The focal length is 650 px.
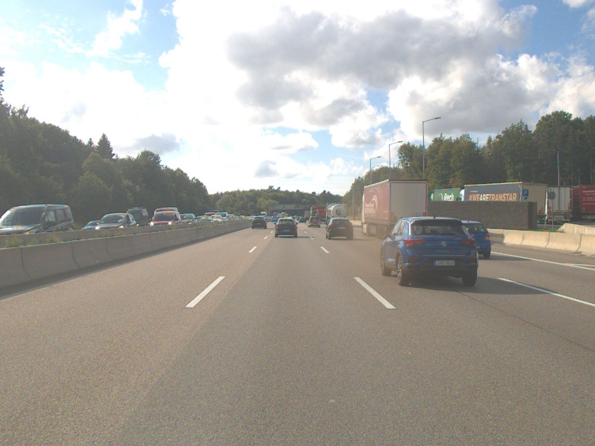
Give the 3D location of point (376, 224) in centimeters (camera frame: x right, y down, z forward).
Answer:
(628, 12, 5144)

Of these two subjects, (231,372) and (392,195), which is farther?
(392,195)

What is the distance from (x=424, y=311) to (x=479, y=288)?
387 cm

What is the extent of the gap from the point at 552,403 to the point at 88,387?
13.3 ft

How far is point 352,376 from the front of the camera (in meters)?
6.46

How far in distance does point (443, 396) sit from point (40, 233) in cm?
1660

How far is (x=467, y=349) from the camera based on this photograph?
7.59m

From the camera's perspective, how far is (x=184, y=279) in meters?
16.3

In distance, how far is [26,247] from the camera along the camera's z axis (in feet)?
50.6

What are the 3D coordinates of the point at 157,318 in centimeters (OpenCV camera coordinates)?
(-213, 138, 993)

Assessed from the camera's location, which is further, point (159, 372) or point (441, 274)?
point (441, 274)

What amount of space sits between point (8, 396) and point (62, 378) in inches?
28.7

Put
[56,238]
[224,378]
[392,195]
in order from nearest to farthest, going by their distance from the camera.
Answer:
[224,378], [56,238], [392,195]

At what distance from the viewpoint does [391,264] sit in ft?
54.1

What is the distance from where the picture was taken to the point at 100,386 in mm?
5970

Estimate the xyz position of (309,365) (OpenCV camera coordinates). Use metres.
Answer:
(0.13, 1.42, 6.79)

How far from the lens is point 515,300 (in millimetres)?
12115

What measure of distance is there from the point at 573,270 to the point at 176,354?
49.1 ft

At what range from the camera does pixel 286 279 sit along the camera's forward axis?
16.2m

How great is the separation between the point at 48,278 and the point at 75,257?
2.60m

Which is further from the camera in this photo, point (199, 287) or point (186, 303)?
point (199, 287)

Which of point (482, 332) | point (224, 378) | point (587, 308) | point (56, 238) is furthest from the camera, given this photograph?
point (56, 238)

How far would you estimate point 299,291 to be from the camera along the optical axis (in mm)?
13769
